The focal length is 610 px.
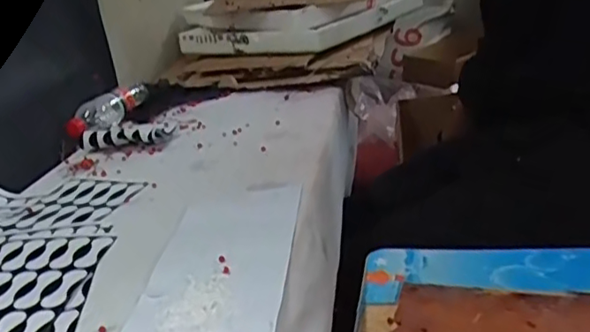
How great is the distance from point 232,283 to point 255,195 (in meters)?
0.197

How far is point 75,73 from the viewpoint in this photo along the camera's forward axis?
1.163 metres

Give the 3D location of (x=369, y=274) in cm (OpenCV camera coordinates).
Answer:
(11.5, 16.6, 93.7)

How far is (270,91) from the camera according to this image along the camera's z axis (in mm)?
1242

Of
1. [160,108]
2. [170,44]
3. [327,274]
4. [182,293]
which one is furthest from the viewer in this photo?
[170,44]

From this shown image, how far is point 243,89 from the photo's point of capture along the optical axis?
127.3 centimetres

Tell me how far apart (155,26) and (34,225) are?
2.929 feet

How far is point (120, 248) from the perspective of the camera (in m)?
0.712

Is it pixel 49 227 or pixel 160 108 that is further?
pixel 160 108

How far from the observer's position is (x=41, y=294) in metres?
0.628

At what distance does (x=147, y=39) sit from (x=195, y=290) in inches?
43.30

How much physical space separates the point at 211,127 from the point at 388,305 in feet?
1.465

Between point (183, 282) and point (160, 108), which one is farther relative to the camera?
point (160, 108)

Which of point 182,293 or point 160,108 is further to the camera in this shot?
point 160,108

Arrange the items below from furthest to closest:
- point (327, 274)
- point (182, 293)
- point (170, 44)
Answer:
point (170, 44), point (327, 274), point (182, 293)

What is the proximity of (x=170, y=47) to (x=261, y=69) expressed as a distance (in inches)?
17.59

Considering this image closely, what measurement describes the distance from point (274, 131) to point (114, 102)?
1.245ft

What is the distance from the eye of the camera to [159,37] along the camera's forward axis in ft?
5.263

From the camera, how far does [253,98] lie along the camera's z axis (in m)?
1.233

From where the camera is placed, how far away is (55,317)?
59.3 cm

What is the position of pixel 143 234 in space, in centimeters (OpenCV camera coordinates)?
(-18.3, 8.3, 73.6)

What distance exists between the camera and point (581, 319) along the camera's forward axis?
2.587 feet

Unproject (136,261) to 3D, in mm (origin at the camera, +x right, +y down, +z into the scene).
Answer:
(-175, 106, 676)
